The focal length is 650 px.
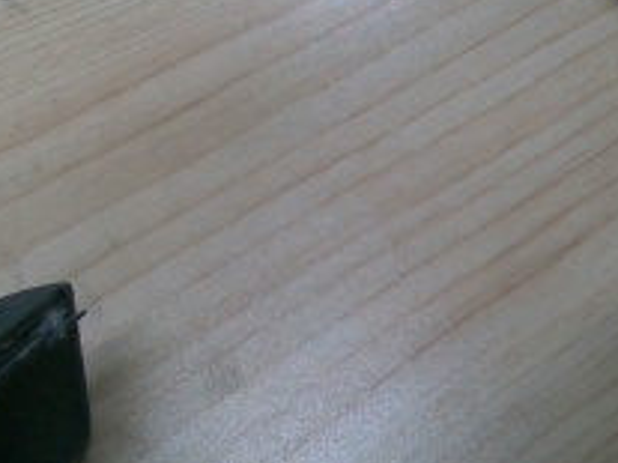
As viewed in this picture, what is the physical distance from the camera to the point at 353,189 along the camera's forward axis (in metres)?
0.119

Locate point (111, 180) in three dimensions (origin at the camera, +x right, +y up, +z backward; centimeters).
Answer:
(-3.6, 0.9, -12.2)

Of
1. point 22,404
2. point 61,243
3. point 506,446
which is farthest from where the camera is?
point 61,243

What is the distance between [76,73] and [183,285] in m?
0.055

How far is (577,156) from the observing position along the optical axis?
0.394 feet

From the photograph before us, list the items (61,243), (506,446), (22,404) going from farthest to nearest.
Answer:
(61,243) → (506,446) → (22,404)

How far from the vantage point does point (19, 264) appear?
0.376 ft

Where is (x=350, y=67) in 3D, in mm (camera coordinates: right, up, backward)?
(9, 33, -133)

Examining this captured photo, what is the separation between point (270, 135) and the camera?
0.126 m

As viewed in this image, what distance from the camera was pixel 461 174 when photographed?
11.9 cm

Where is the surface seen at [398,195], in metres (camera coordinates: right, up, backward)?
(0.016, 0.006, -0.118)

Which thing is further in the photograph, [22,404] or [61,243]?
[61,243]

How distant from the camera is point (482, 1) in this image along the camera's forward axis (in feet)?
0.462

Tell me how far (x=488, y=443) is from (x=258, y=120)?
0.072 meters

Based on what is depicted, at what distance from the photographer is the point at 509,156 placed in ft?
0.397

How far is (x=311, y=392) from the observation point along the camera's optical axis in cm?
10.1

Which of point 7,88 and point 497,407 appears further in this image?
point 7,88

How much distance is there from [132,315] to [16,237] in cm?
2.8

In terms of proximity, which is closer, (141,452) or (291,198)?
(141,452)

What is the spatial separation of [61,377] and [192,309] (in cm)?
3.0

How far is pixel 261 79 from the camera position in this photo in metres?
0.133

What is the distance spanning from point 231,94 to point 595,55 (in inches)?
2.93

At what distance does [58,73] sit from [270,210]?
56 mm
